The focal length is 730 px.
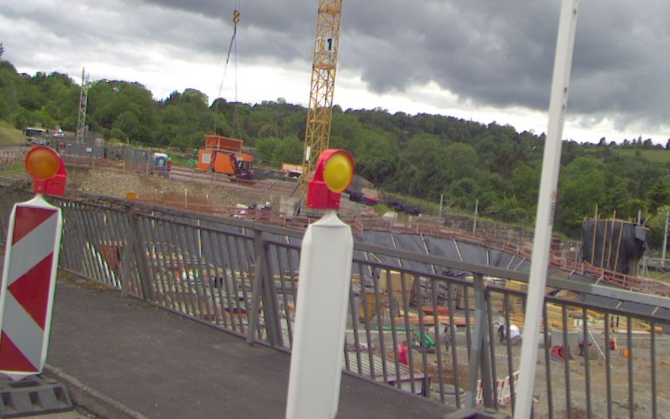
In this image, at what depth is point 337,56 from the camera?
66416 millimetres

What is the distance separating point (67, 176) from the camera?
201 feet

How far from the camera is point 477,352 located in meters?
37.2

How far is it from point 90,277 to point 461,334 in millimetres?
34977

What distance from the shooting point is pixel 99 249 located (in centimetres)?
866

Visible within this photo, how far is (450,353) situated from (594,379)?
6961 mm

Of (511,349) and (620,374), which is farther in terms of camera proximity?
(511,349)

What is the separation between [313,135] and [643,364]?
3615 centimetres

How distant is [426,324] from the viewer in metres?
43.6

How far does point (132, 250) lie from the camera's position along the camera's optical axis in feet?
24.8

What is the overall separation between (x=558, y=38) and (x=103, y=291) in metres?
5.99

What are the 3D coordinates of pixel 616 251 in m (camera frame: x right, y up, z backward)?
(23.29, -3.32, -59.21)

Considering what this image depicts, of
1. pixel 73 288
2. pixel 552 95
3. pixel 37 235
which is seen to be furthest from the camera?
pixel 73 288

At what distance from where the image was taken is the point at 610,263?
6000cm

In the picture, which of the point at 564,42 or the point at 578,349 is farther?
the point at 578,349

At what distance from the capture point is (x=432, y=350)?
36493 millimetres

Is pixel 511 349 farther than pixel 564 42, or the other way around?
pixel 511 349

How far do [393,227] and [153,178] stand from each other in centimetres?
2243

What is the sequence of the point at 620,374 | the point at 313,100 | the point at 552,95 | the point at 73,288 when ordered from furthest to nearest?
1. the point at 313,100
2. the point at 620,374
3. the point at 73,288
4. the point at 552,95

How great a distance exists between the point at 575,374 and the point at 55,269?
3290cm

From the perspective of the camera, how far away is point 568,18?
11.0ft

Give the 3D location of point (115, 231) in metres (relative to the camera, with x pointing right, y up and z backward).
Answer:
(-2.38, -0.23, -8.10)

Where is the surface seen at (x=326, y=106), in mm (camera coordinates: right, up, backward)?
(-724, 9206, -67540)
